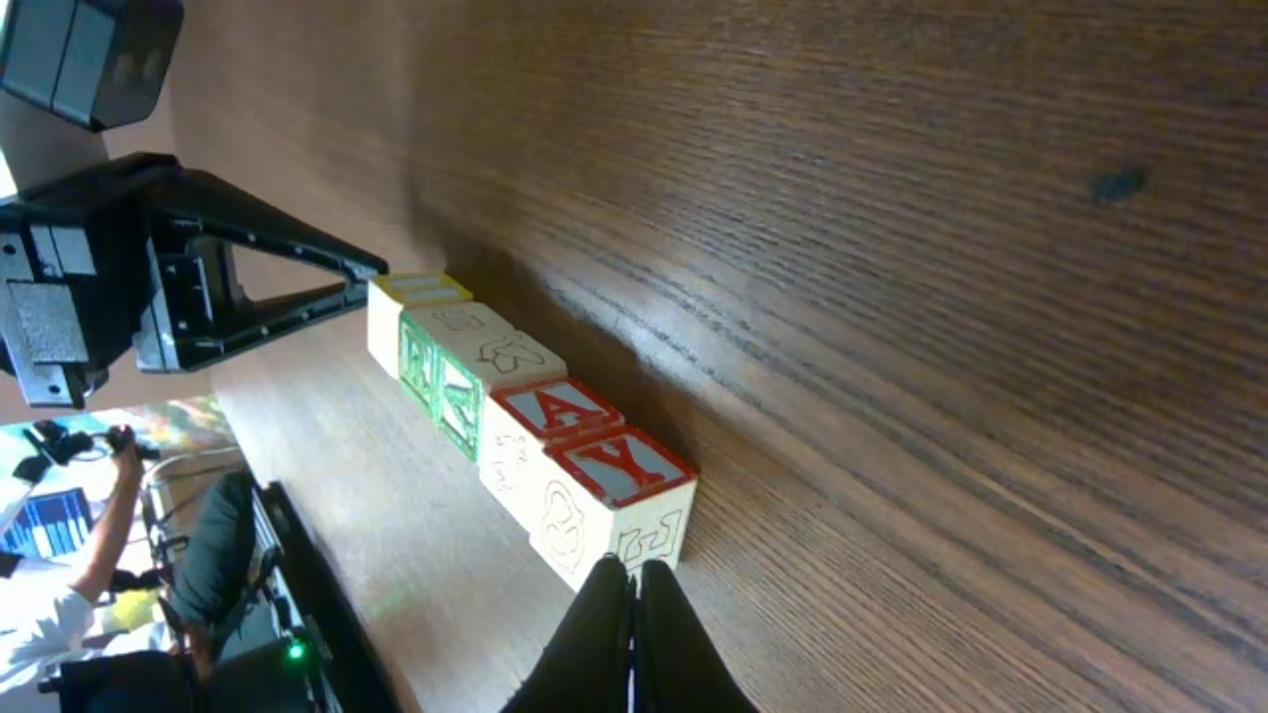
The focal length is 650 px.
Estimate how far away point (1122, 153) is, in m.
0.09
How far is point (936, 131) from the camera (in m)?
0.11
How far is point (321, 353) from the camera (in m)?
0.41
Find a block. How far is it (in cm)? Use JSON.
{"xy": [619, 492], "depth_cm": 15.3}
